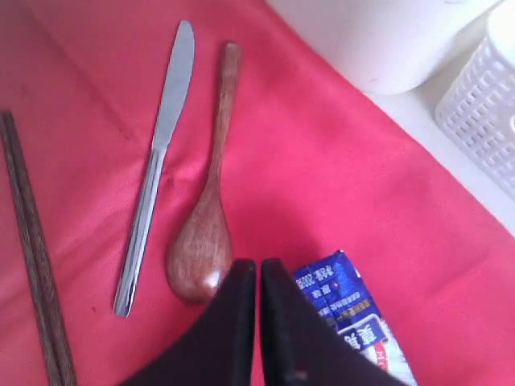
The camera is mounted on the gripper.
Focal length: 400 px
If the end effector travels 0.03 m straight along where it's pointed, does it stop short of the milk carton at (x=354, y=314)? yes
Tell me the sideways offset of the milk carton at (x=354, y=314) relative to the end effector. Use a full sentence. The lateral shift required before the jaws line up with the milk carton at (x=354, y=314) is 4.8 cm to the right.
